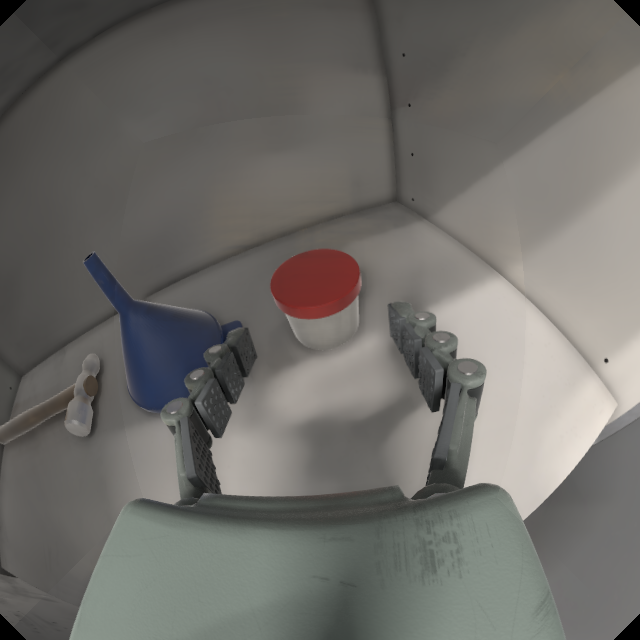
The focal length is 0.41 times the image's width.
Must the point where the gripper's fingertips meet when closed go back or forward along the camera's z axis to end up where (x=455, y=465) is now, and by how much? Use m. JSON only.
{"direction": "back", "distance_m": 0.094}

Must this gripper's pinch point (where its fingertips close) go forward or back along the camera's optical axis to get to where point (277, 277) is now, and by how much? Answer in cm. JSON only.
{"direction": "forward", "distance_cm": 3.3}

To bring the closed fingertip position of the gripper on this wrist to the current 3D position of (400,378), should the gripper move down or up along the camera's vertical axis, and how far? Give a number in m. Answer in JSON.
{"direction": "down", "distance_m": 0.028}

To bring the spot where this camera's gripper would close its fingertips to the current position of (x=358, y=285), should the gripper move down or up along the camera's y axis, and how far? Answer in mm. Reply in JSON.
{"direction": "up", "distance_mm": 34}

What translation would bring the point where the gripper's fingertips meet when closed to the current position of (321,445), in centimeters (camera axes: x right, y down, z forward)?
(0.1, 6.7, 0.2)

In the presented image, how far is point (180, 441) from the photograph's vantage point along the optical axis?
7.5 cm

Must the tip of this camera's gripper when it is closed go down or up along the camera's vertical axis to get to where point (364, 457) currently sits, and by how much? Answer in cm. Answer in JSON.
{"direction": "down", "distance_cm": 7.1}

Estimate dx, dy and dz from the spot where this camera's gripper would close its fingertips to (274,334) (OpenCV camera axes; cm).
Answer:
(-3.8, 0.0, 7.0)

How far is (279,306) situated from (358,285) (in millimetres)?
54

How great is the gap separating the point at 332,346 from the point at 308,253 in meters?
0.073

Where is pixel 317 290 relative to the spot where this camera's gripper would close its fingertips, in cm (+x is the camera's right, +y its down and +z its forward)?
(-0.1, -3.1, 1.6)

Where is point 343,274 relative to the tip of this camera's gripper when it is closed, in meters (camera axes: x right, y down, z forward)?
(0.016, -0.042, 0.022)

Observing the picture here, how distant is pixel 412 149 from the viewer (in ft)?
0.841

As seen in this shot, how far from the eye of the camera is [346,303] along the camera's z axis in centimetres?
16.3

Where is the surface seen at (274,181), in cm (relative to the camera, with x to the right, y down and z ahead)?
(-5.3, -16.2, 27.4)

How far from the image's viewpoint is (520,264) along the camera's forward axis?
7.38 inches

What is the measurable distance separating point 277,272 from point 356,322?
0.228 ft

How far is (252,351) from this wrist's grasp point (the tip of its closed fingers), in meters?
0.044

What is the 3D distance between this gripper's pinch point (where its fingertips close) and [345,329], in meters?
0.042

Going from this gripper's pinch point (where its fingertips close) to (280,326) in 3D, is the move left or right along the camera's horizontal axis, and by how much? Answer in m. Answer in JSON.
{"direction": "left", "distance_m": 0.034}
